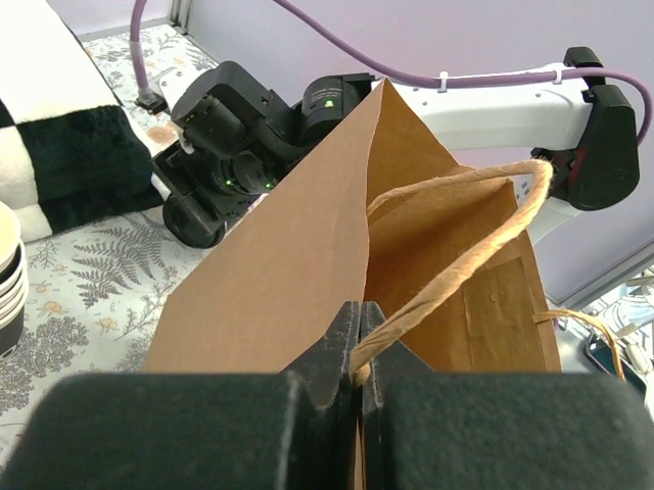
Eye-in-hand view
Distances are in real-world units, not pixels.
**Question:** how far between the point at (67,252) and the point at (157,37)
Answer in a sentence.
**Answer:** The point at (67,252) and the point at (157,37) sit about 20.8 inches from each other.

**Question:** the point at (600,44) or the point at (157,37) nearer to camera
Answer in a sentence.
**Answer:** In the depth comparison of the point at (600,44) and the point at (157,37), the closer one is the point at (600,44).

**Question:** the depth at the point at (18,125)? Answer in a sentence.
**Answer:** The point at (18,125) has a depth from the camera of 18.9 inches.

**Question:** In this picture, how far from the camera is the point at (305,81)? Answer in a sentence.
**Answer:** The point at (305,81) lies at roughly 36.1 inches from the camera.

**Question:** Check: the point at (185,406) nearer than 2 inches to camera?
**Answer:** yes

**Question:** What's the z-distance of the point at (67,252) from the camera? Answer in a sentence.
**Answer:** Looking through the camera, the point at (67,252) is about 22.2 inches away.

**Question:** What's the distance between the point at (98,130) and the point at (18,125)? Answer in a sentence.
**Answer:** The actual distance between the point at (98,130) and the point at (18,125) is close to 3.3 inches.

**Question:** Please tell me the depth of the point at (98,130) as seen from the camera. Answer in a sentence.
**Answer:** The point at (98,130) sits 21.7 inches from the camera.

